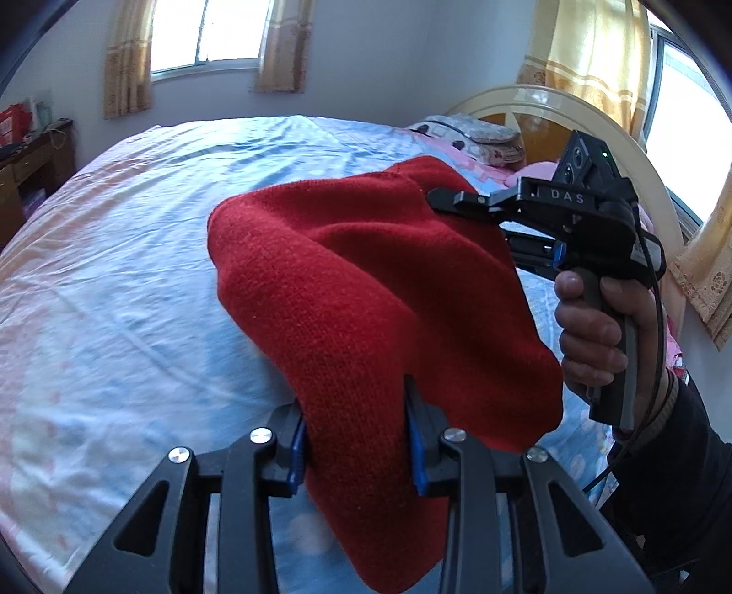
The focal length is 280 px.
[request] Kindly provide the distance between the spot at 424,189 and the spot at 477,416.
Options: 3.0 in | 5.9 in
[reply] 5.9 in
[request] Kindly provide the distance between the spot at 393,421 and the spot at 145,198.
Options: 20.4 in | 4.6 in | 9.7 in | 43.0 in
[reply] 20.4 in
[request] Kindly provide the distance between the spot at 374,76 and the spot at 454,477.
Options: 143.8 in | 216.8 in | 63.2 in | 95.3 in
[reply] 95.3 in
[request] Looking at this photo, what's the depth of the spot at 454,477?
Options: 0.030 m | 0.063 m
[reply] 0.063 m
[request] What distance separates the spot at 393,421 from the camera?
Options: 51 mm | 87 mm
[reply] 87 mm
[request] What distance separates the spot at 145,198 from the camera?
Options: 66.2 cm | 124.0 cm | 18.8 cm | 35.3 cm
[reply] 35.3 cm
